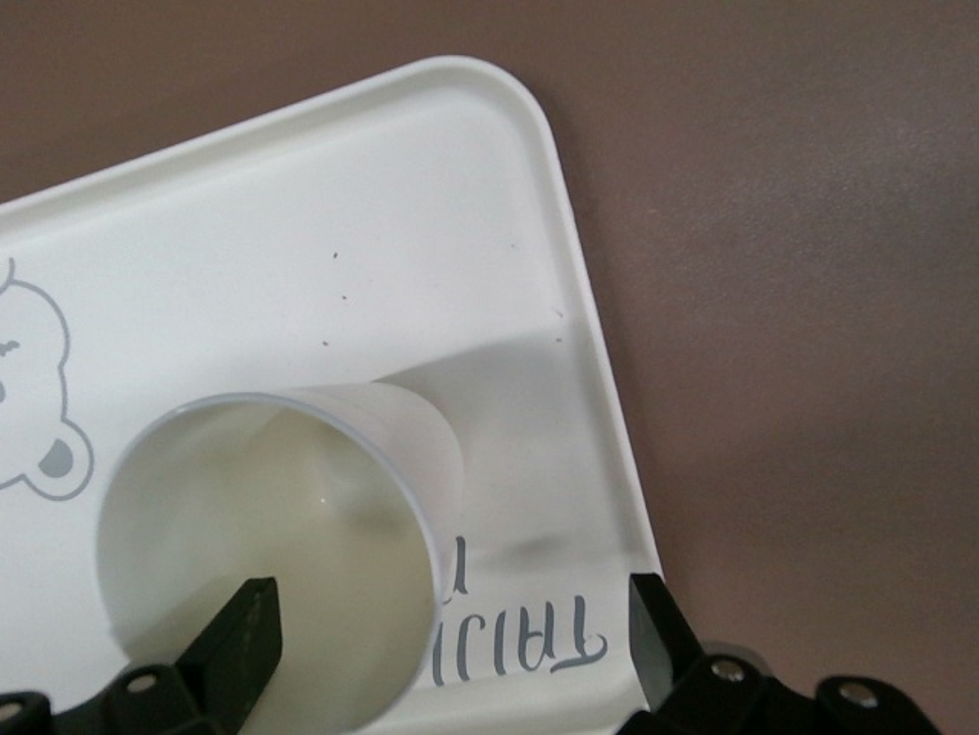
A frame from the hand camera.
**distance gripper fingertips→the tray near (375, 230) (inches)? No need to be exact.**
4 in

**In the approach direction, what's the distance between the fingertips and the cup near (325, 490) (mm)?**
39 mm

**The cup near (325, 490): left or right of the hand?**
left

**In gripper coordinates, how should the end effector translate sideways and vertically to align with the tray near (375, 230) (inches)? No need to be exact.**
left 1 in, up 4 in

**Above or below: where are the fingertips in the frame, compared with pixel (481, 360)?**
below

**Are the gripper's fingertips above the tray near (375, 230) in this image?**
no

